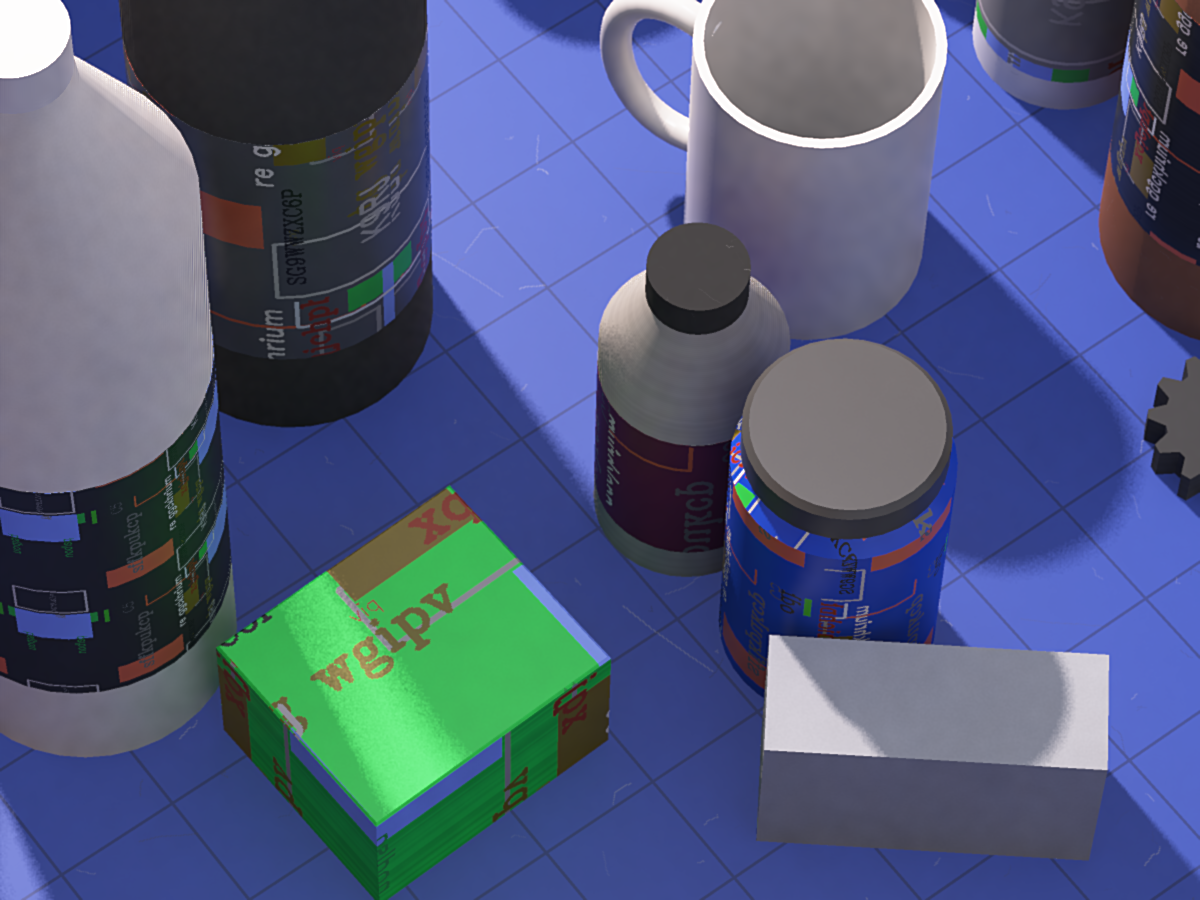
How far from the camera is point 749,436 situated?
1.529 m

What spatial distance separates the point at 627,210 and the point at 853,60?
8.9cm

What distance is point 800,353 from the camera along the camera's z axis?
154.4cm

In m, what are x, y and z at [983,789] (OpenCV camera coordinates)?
(0.111, 0.098, 1.562)

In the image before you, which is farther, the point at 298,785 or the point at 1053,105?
the point at 1053,105

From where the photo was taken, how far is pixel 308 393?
1.653m

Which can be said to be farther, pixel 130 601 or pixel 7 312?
pixel 130 601

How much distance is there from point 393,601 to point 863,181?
0.190 meters

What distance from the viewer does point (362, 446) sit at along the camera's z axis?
5.467ft

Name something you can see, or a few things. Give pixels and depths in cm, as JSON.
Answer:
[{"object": "jar", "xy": [836, 503], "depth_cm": 151.8}, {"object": "box", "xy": [414, 693], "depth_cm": 156.3}]

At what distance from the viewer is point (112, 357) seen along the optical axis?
142.7 centimetres

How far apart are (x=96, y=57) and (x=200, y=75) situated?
23.2cm

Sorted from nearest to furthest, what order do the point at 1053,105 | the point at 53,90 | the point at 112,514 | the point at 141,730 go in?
the point at 53,90, the point at 112,514, the point at 141,730, the point at 1053,105

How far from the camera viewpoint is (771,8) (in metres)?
1.657

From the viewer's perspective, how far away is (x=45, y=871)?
1590 mm

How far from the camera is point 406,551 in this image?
158.7cm

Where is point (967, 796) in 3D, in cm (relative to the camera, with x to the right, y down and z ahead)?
(10.6, 10.0, 156.7)

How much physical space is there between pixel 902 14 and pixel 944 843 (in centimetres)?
25.3
